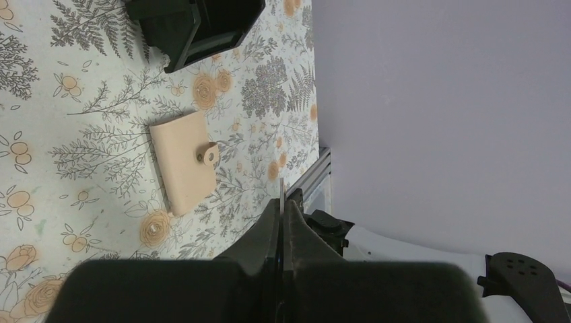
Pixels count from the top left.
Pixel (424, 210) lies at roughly thirty inches from the camera.
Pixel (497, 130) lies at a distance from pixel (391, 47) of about eleven inches.
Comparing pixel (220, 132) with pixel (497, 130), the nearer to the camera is pixel (220, 132).
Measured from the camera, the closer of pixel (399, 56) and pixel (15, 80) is pixel (15, 80).
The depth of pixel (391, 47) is twenty-five inches.
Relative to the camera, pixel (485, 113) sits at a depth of twenty-four inches.
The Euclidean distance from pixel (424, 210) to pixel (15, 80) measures thirty-two inches.
